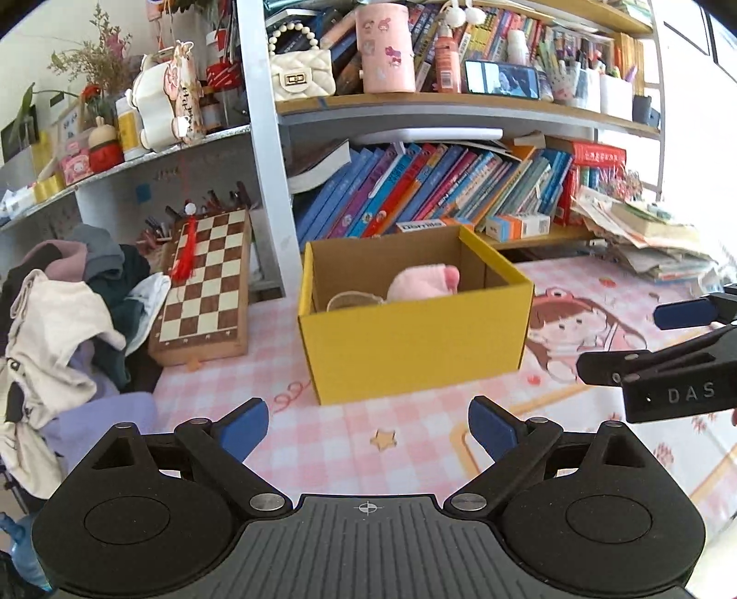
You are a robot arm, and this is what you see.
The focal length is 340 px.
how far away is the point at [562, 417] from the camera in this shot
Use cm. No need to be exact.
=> around 32 centimetres
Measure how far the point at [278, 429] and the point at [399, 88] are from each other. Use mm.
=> around 516 millimetres
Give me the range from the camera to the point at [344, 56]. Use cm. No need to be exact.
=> around 48 centimetres
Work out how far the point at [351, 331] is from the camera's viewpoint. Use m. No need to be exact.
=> around 0.32 metres
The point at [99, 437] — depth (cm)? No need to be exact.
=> around 27 centimetres
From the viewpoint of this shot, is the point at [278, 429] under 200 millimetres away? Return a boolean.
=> false
